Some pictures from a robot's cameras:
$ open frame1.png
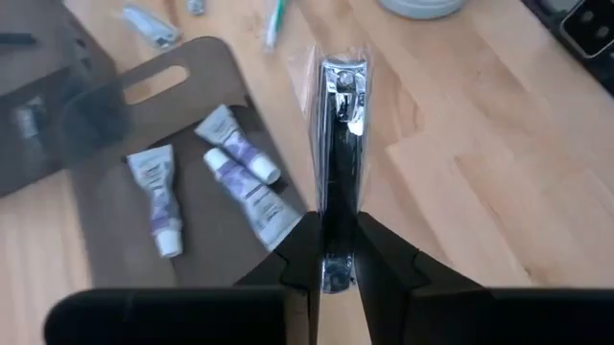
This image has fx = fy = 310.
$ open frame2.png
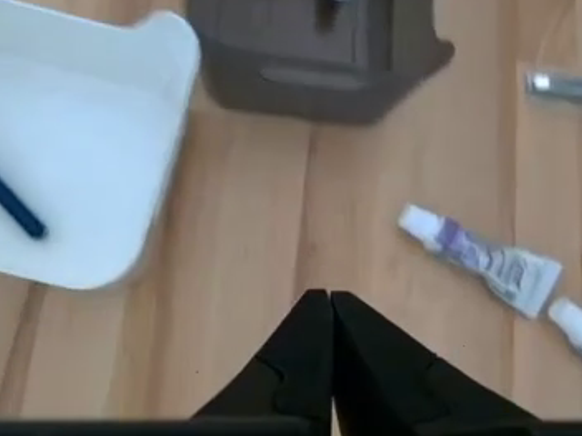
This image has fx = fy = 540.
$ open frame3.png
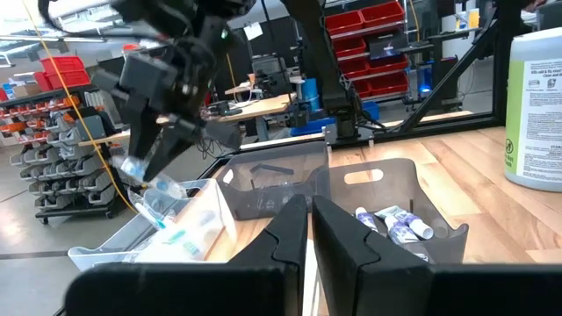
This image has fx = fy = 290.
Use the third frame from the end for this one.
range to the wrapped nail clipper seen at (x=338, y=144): 3.5 inches
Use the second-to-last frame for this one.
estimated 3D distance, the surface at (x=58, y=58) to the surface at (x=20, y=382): 7.2 inches
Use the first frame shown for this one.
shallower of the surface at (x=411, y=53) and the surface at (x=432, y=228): The surface at (x=432, y=228)
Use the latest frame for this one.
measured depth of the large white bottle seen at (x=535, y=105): 14.8 inches
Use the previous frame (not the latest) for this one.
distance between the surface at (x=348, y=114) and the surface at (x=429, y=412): 10.9 inches
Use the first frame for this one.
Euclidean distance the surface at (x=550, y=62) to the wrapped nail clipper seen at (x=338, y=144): 12.0 inches
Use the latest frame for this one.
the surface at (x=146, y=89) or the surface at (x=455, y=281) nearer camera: The surface at (x=455, y=281)
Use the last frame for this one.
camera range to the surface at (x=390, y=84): 155.7 inches
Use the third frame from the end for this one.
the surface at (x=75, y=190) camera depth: 11.5 inches
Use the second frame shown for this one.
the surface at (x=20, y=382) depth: 10.9 inches
